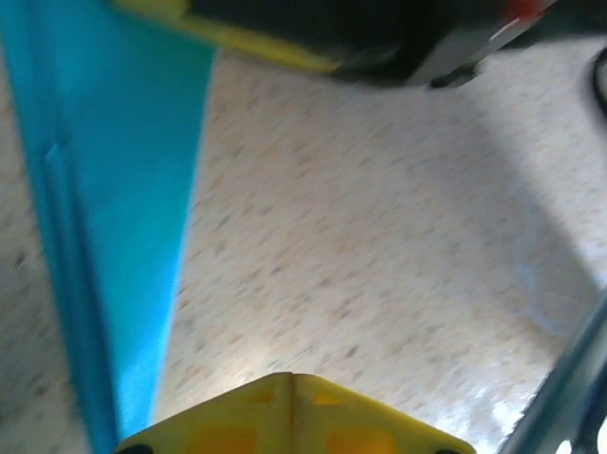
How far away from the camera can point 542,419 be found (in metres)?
0.26

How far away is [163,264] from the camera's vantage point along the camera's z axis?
0.13 metres

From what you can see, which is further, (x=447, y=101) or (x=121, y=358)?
(x=447, y=101)

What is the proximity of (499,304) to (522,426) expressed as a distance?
0.225 ft

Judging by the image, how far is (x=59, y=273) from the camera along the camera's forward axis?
0.357 ft

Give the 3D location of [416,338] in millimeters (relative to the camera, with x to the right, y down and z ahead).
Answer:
(48, 47, 192)

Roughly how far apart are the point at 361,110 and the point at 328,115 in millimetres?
18

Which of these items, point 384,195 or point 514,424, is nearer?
point 384,195

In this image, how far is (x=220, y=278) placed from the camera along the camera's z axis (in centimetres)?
13.7

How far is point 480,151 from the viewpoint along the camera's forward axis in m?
0.24

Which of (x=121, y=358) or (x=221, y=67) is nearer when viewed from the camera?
(x=121, y=358)

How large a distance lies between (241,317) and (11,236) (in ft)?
0.22

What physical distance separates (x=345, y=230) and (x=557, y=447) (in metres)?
0.20

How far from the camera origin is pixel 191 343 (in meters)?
0.13

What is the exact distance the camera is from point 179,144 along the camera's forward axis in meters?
0.13

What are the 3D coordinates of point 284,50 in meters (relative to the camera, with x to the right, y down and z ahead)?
(-0.004, -0.040, 0.103)

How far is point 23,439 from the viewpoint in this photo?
3.97 inches
